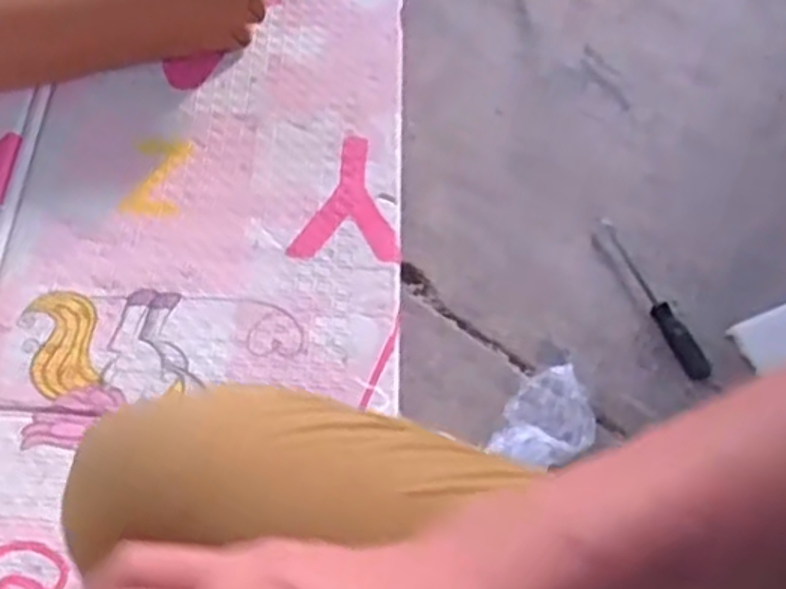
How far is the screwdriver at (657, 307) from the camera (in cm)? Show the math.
Edges: (600, 224), (708, 381)
Physical size across the line of sight ≈ 17.5 cm
Apparent size = √((708 - 600)² + (381 - 224)²) = 191 px
Focal length ≈ 880 px
Distance = focal length × physical size / apparent size = 880 × 17.5 / 191 = 80.6 cm
